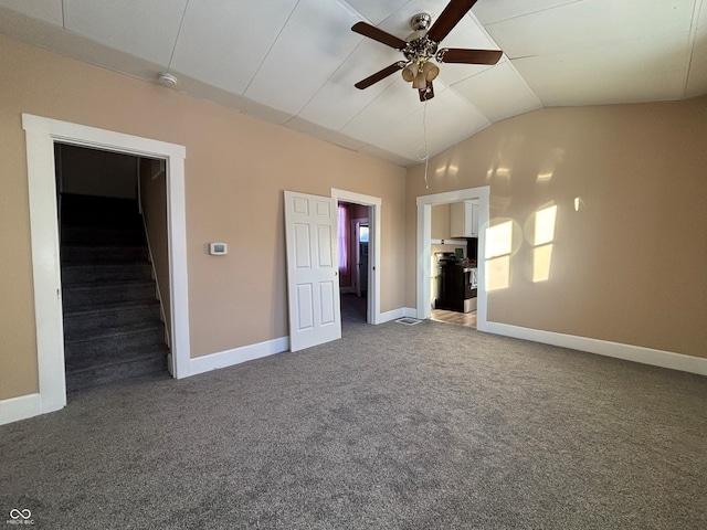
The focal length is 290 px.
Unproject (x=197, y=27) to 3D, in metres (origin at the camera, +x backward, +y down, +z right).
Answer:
(-2.12, -1.75, -1.15)

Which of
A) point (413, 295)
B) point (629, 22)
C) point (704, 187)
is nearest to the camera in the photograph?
point (629, 22)

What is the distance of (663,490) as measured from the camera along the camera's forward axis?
4.92ft

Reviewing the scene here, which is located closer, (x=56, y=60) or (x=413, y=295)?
(x=56, y=60)

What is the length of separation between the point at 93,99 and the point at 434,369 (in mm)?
3881

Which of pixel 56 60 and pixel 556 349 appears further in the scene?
pixel 556 349

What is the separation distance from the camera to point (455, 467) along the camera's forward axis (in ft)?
5.45

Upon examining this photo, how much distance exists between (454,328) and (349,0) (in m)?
4.15

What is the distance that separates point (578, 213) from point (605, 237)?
40cm

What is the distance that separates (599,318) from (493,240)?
5.09 feet

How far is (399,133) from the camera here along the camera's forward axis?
13.0ft

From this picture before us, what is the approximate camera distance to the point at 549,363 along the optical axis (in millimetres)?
3160

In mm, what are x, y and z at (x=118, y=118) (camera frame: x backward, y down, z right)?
(-2449, -1239, -1987)

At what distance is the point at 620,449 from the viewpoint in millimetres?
1806

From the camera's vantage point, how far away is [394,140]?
413 cm

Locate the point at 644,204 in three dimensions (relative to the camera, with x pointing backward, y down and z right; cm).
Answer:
(-315, -65, 317)

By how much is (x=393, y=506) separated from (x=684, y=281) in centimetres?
372

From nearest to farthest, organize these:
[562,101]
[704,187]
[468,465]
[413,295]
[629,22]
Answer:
[468,465] < [629,22] < [704,187] < [562,101] < [413,295]

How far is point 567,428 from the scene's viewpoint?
2020mm

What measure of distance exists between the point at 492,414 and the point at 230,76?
11.7 feet

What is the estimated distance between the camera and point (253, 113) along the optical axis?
3174 millimetres

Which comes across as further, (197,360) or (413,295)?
(413,295)

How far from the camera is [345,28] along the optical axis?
2.37m
